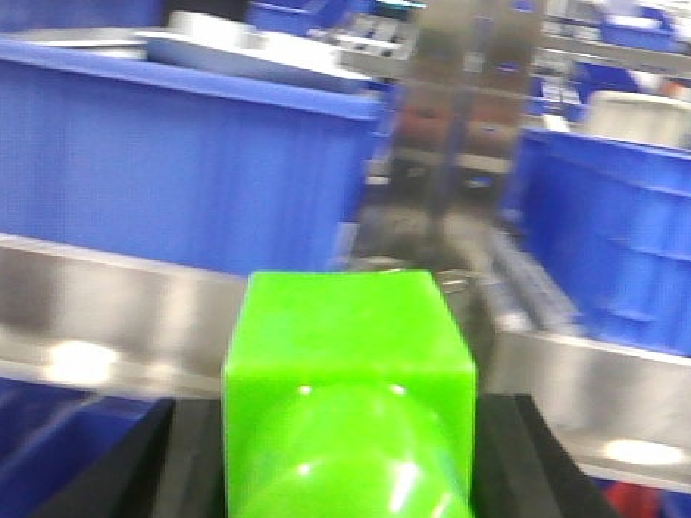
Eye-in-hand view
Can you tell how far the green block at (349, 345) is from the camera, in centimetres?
Approximately 9.8 centimetres.
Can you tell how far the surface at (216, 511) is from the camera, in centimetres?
Approximately 9.6 centimetres.
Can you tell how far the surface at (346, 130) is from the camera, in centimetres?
Approximately 52.8 centimetres.
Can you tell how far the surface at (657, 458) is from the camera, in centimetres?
Approximately 55.1 centimetres.
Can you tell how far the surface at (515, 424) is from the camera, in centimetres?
Approximately 10.5 centimetres.
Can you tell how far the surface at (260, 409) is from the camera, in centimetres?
Approximately 9.4 centimetres.
